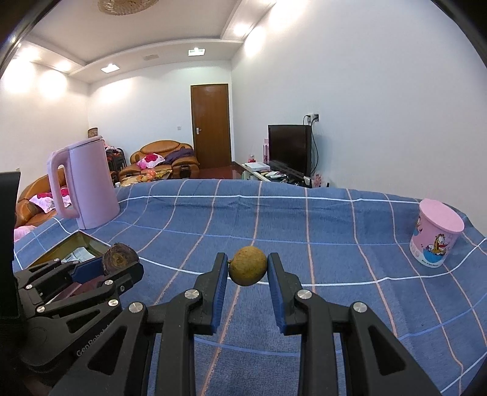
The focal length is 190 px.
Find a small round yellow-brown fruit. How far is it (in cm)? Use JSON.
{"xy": [247, 266], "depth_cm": 11.0}
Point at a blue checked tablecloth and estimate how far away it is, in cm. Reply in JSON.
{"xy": [304, 225], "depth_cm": 31.4}
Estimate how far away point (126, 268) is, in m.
0.13
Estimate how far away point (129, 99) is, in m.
3.08
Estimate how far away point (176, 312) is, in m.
0.06
